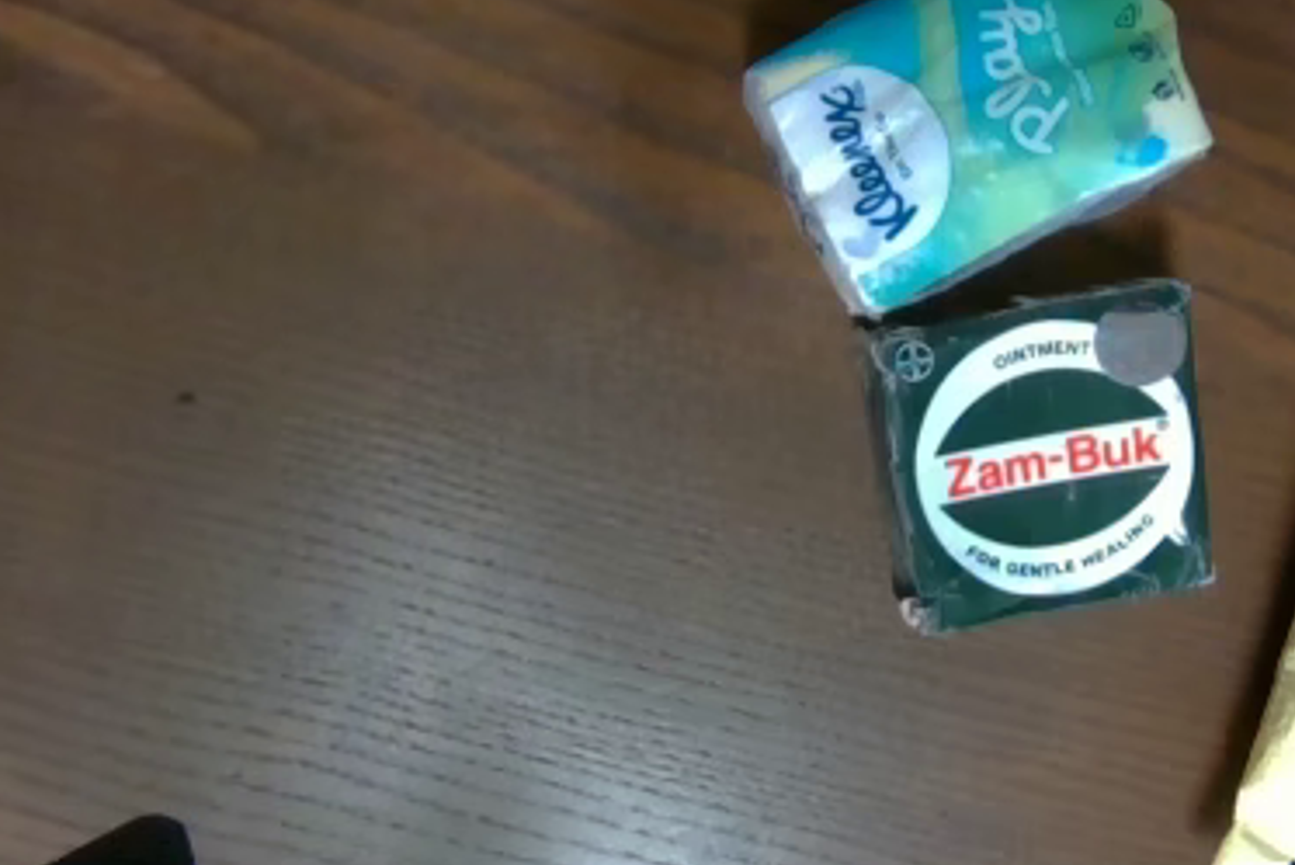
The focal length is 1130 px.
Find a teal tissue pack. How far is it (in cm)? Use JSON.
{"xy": [977, 109], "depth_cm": 20.3}
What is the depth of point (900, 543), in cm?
23.1
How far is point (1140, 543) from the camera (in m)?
0.228
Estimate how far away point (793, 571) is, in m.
0.252
